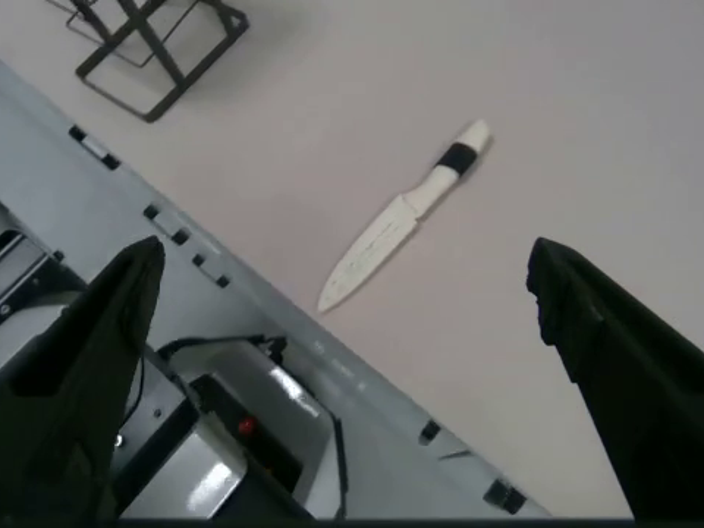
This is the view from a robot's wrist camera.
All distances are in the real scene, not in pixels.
The direct distance between the spot at (395,363) and the spot at (115,141) works out to 0.33 m.
Looking through the camera, the spot at (411,100) is about 0.41 m away.
From the camera's viewpoint, the farther of the spot at (625,471) and the spot at (568,260) is the spot at (568,260).
